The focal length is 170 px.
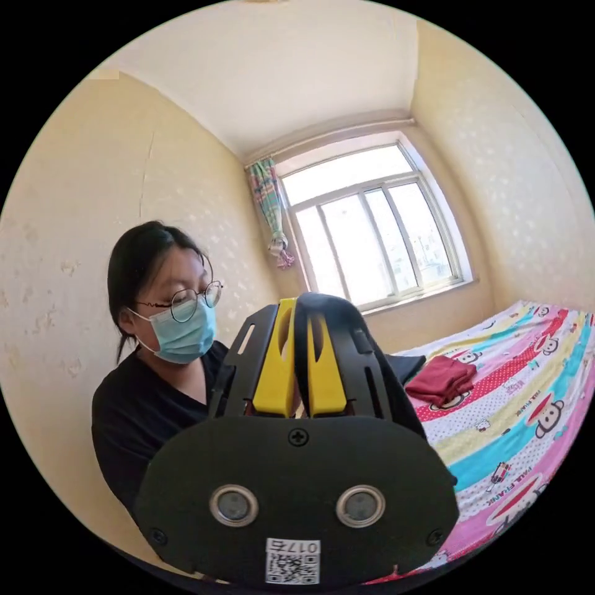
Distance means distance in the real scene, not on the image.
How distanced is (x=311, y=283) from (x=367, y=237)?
87.2 centimetres

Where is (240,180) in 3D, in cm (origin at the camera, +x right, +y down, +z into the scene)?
(-72.2, -152.9, 175.8)

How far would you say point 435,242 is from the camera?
1.650 meters

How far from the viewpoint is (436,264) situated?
167.6cm

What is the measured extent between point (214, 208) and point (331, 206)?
1.424 meters

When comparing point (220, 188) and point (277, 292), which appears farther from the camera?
point (277, 292)

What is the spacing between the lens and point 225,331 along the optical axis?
1.200 metres

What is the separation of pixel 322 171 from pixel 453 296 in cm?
228.7

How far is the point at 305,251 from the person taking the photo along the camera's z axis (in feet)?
6.820

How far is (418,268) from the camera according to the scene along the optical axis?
1.710m

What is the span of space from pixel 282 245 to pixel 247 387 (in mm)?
2034

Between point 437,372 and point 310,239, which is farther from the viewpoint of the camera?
point 310,239

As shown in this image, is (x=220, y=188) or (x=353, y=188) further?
(x=353, y=188)

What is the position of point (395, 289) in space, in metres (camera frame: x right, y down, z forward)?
(1.097, -0.162, 1.793)

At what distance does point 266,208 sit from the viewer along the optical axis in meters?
1.911

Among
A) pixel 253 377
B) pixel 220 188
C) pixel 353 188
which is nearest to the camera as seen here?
pixel 253 377

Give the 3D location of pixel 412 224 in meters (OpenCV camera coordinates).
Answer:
(1.383, -0.966, 1.724)

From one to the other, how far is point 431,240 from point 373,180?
1.065 m

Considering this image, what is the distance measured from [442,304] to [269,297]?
1.880m

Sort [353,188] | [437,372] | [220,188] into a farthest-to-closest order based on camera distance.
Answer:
[353,188]
[220,188]
[437,372]

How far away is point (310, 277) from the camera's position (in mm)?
2044

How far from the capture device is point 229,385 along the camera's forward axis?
0.220 feet

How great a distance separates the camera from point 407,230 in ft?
5.740
